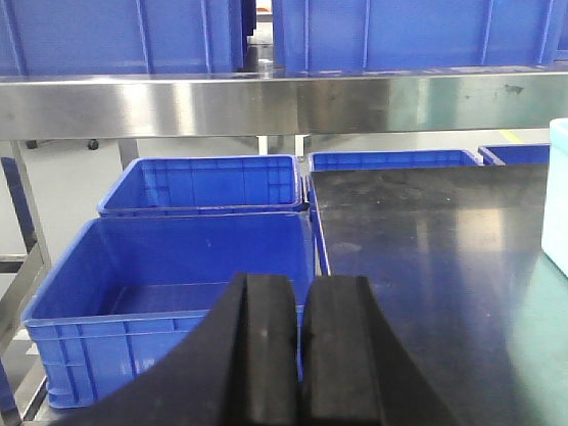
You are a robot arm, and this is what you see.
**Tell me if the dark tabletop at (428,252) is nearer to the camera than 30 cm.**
No

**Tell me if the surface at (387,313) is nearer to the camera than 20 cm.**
No

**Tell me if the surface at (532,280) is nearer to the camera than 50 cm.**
Yes

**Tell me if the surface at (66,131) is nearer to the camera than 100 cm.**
Yes

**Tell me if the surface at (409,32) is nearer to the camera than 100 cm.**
Yes

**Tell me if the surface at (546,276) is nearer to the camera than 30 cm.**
No

